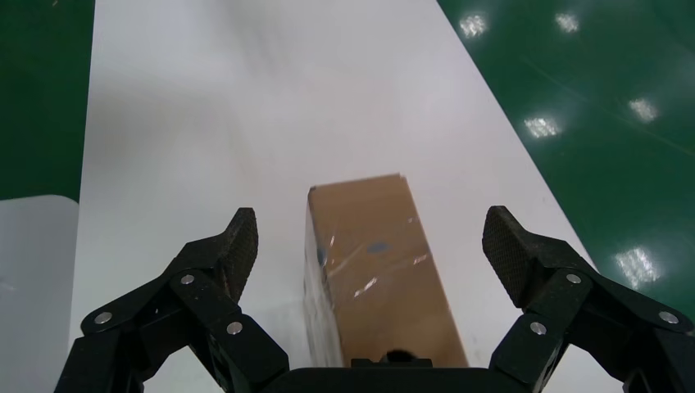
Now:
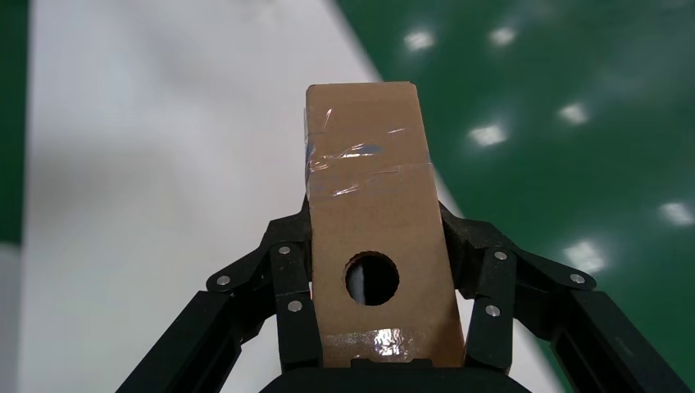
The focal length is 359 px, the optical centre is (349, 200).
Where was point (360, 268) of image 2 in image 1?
moved
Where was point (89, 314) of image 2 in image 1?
[146, 272]
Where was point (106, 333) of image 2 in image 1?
hidden
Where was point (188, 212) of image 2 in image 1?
[254, 170]
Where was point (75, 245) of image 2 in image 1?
[135, 195]
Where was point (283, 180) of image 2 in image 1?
[360, 143]
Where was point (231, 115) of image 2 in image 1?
[304, 69]
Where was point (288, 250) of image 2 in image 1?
on the gripper
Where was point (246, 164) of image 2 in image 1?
[319, 123]
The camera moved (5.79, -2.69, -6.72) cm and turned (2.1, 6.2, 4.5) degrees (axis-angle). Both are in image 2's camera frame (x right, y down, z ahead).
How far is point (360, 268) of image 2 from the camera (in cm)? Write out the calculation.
Same point in image 1: it moved, so can't triangulate
Depth by eye: about 13.4 cm
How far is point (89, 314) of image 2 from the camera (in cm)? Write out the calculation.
Same point in image 1: (146, 272)
Lens distortion: small
Corrected for the turn = (146, 272) rotated by (-2.1, -6.2, -4.5) degrees = (96, 310)
Shift in x = 96 - 89 = 7 px, too small to triangulate
Depth by eye: about 42.5 cm
